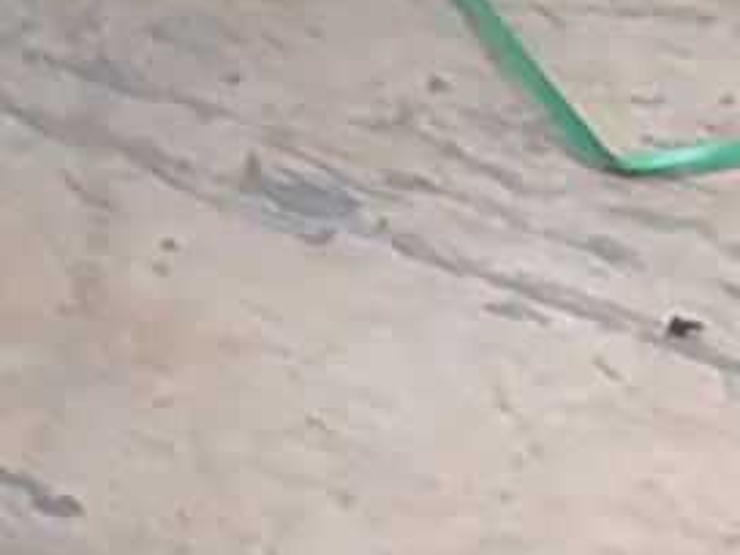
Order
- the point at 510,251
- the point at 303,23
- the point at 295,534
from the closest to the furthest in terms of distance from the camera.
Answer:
the point at 295,534, the point at 510,251, the point at 303,23

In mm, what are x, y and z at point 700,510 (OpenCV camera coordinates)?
(199, 140, 1051)

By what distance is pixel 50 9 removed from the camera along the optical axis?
1259 millimetres

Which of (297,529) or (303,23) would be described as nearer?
(297,529)

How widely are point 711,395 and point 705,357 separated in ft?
0.10

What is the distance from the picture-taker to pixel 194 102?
120.6cm

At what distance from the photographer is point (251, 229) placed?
1.15m

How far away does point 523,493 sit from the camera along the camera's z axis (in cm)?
104.1

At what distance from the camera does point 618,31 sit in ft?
4.28

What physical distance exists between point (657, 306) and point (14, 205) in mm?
433

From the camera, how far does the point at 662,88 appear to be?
1.27 m

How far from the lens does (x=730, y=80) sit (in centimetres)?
127.7

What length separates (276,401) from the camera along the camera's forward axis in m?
1.07

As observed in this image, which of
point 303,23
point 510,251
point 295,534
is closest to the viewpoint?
point 295,534

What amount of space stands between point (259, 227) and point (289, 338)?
0.309 feet

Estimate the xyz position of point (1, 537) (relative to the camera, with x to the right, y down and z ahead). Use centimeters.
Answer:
(-21.1, 14.9, 98.4)

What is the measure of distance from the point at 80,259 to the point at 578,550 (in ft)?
1.21

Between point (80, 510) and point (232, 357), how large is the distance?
0.15 metres

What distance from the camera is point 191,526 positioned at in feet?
3.35

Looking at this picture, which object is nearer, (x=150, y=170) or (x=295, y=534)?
(x=295, y=534)

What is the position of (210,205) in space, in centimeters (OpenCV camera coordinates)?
(-10.8, -4.9, 115.9)

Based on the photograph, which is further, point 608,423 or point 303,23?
point 303,23

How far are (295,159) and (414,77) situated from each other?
128 mm
